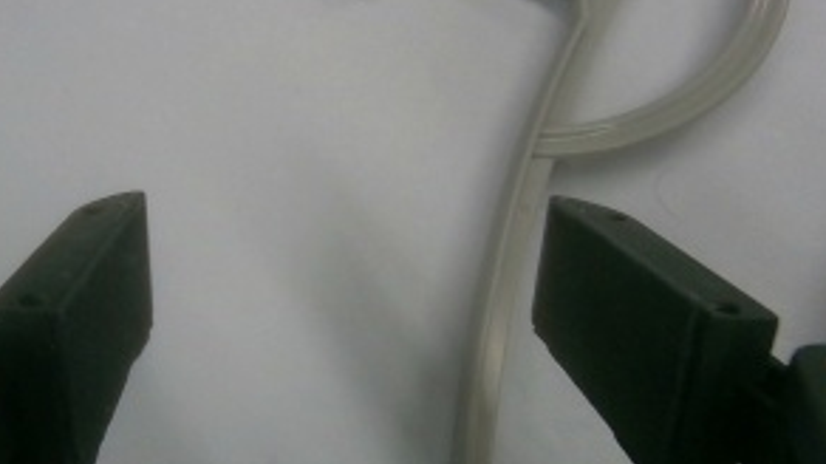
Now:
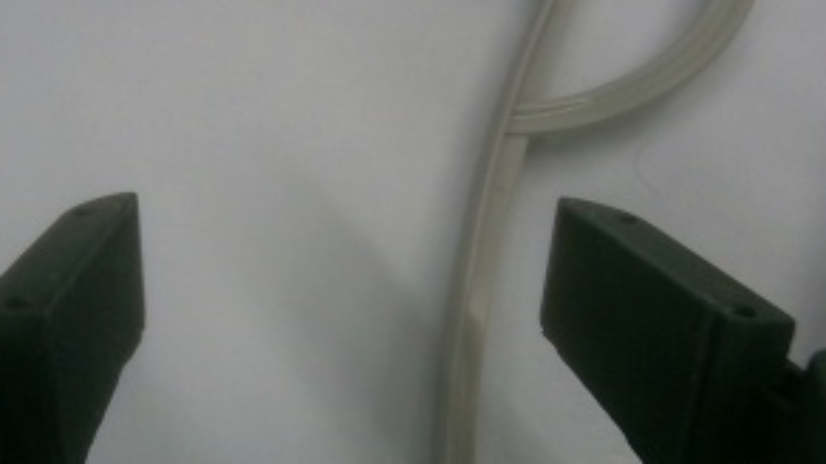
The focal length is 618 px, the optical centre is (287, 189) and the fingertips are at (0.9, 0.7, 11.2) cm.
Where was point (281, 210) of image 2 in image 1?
[311, 215]
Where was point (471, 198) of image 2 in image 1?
[497, 213]
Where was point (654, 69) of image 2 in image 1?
[678, 98]
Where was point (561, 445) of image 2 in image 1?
[574, 452]
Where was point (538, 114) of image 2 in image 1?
[564, 138]
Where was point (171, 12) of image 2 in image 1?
[213, 25]
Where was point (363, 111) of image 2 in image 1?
[395, 127]
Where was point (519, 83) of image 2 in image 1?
[546, 107]
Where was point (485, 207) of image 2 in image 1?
[510, 223]
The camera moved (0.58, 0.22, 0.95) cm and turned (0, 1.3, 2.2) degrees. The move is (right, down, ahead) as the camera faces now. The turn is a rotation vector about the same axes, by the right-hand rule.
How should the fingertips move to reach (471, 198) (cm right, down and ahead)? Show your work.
Same point in image 1: (497, 213)
Lens distortion: small
With the camera's turn undone = (497, 213) rotated by (0, -1.3, -2.2) degrees = (482, 205)
Shift in x = 482 - 471 = 11 px
Pixels from centre = 482 - 287 = 195 px
Depth = (focal length · move right - pixels from centre · move ahead) / shift = (618 · 0.58 - 195 · 0.95) / 11 = (358.44 - 185.25) / 11 = 173.19 / 11 = 15.7 cm
Right of the camera = (x - centre x) · depth / focal length = (471 - 287) · 15.7 / 618 = 4.7 cm
Down from the camera = (y - centre y) · depth / focal length = (198 - 189) · 15.7 / 618 = 0.2 cm
From the fingertips = (right, down, depth) - fingertips = (4.7, 0.2, 15.7) - (0.9, 0.7, 11.2) = (3.8, -0.5, 4.5) cm
If I closed now, would that point be between the fingertips? no
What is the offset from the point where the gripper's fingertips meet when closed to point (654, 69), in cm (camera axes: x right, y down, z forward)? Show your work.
Same point in image 1: (678, 98)
Lens distortion: small
With the camera's turn undone = (678, 98) rotated by (0, -1.3, -2.2) degrees = (655, 85)
Shift in y = 85 - 69 = 16 px
Pixels from centre = 85 - 189 = -104 px
Depth = (focal length · move down - pixels from centre · move ahead) / shift = (618 · 0.22 - (-104) · 0.95) / 16 = (135.96 - (-98.8)) / 16 = 234.76 / 16 = 14.7 cm
Right of the camera = (x - centre x) · depth / focal length = (654 - 287) · 14.7 / 618 = 8.7 cm
Down from the camera = (y - centre y) · depth / focal length = (69 - 189) · 14.7 / 618 = -2.9 cm
From the fingertips = (right, down, depth) - fingertips = (8.7, -2.9, 14.7) - (0.9, 0.7, 11.2) = (7.8, -3.6, 3.5) cm
If I closed now, would that point be between the fingertips? no
